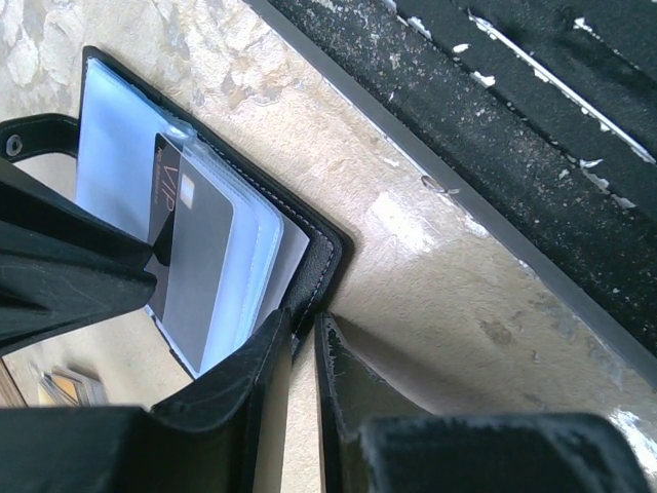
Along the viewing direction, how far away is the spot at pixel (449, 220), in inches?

Roughly 4.6 inches.

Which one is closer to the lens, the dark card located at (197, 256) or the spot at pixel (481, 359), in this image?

The closer one is the spot at pixel (481, 359).

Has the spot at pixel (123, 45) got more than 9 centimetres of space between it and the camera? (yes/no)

Yes.

